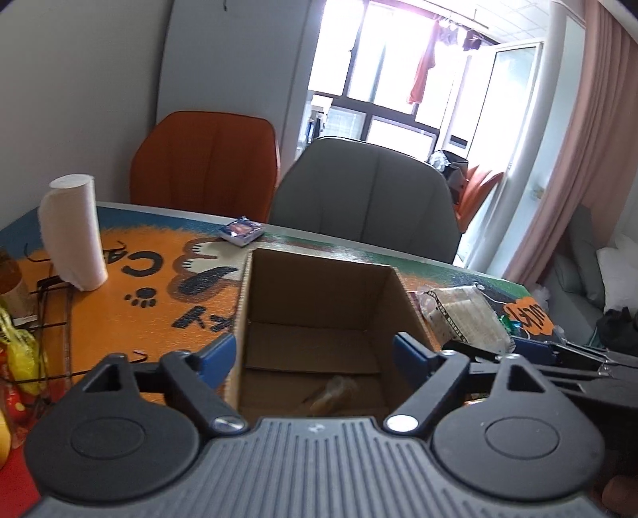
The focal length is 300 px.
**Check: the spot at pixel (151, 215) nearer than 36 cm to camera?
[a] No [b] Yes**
[a] No

